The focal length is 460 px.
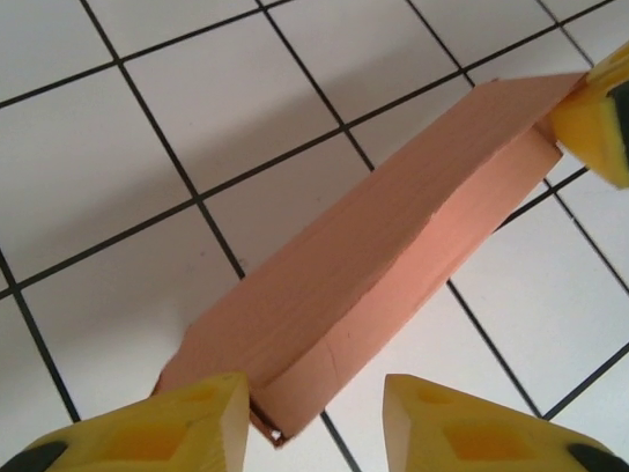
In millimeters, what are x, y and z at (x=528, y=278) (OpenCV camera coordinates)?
(128, 25, 273)

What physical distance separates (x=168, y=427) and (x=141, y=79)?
0.802 feet

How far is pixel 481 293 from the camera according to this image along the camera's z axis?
26.5 centimetres

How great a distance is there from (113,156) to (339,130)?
132 mm

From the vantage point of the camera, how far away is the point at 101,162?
248mm

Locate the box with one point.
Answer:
(379, 248)

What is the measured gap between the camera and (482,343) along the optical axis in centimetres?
25.6

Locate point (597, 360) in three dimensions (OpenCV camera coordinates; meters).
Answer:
(0.163, 0.072, 0.265)

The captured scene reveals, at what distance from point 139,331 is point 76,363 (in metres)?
0.031

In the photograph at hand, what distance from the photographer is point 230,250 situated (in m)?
0.247

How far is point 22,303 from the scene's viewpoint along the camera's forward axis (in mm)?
221

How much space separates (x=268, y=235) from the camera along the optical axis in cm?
25.3

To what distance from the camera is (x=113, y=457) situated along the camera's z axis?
0.064 meters

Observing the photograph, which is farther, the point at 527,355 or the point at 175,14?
the point at 175,14

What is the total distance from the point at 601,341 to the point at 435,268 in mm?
174

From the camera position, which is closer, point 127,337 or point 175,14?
point 127,337

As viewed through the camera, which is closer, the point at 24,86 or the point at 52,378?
the point at 52,378

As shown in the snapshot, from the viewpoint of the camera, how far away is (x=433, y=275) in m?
0.160
